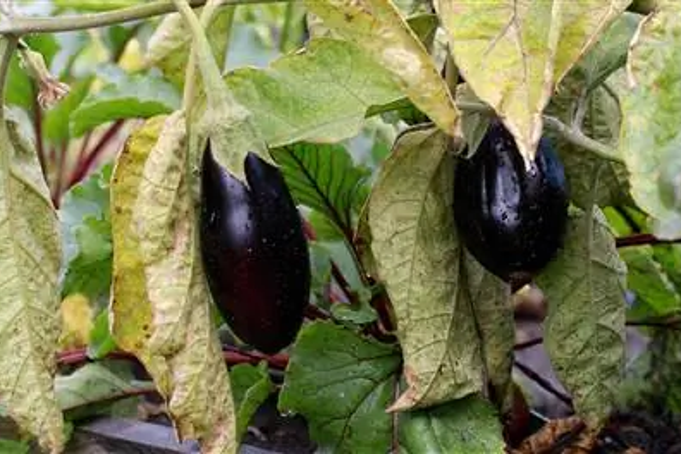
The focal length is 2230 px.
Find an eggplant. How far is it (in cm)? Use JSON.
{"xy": [253, 251], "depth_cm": 136.0}
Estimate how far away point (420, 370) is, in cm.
142.5
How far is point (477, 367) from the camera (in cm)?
147.0
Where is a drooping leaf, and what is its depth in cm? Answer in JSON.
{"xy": [423, 269], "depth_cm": 141.6}
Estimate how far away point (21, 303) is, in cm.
142.1
